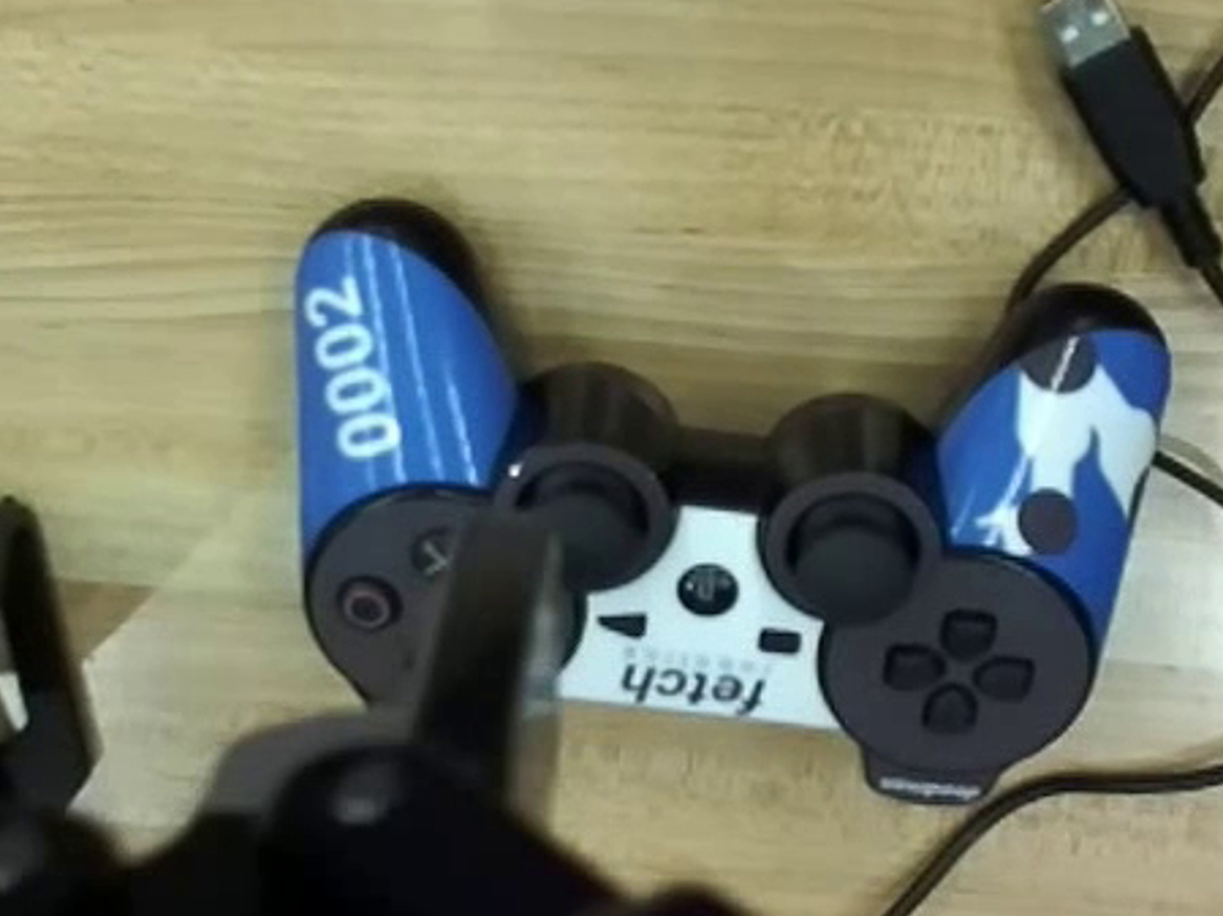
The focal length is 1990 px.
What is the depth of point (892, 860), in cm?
40.7
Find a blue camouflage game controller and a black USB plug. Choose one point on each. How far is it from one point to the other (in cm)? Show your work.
Blue camouflage game controller: at (841, 569), depth ≈ 32.1 cm
Black USB plug: at (1121, 85), depth ≈ 34.3 cm
Difference across the image ≈ 9.5 cm
Depth difference = 34.3 − 32.1 = 2.2 cm
Total distance = √(difference across the image² + depth difference²) = √(9.5² + 2.2²) = 9.8 cm
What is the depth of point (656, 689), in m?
0.345
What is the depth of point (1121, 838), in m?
0.408
